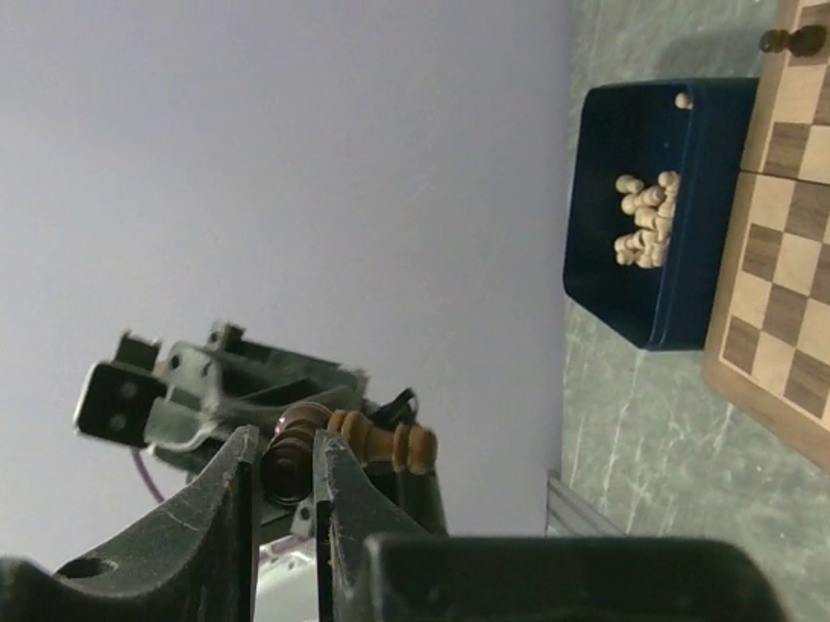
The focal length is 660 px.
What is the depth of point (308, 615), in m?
0.474
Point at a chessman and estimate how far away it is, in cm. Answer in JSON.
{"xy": [641, 246], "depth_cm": 56.0}
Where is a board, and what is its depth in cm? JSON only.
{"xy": [829, 342], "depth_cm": 34.2}
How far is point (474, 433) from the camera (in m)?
0.817
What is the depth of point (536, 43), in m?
0.757
